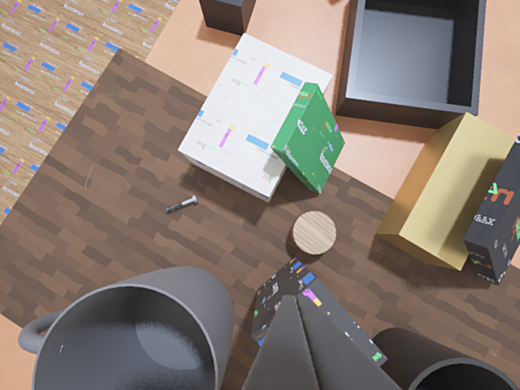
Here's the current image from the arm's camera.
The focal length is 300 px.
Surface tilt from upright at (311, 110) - 30 degrees
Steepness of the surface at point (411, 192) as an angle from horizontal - 90 degrees
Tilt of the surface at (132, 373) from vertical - 3 degrees
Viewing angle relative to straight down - 7 degrees
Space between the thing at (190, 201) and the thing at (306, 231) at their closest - 89 millimeters
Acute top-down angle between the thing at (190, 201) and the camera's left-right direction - 22 degrees
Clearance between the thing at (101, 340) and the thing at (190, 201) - 50 millimeters
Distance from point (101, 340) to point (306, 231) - 175 millimeters
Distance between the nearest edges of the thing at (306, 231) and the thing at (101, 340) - 72 millimeters
